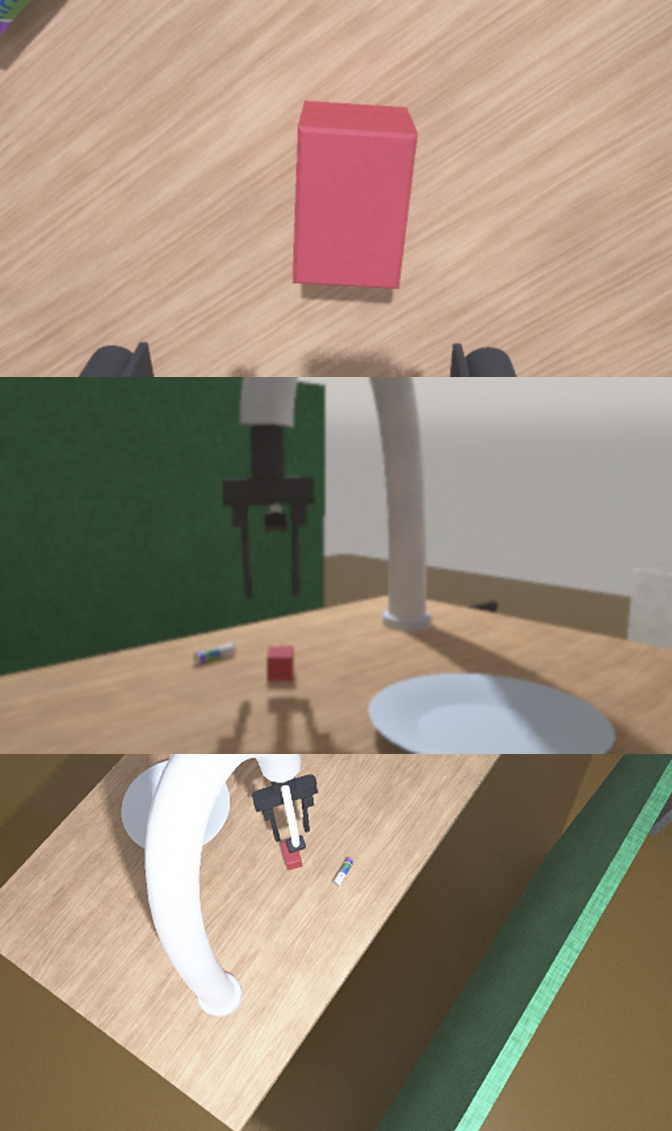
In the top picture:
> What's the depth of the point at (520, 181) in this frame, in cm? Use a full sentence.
Measured from the camera, the point at (520, 181) is 20.4 centimetres away.
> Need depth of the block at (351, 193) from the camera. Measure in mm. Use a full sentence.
The block at (351, 193) is at a depth of 170 millimetres.
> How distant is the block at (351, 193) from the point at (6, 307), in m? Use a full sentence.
The straight-line distance between the point at (6, 307) and the block at (351, 193) is 0.155 metres.
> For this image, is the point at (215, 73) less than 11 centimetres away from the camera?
no
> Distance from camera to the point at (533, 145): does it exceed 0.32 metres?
no
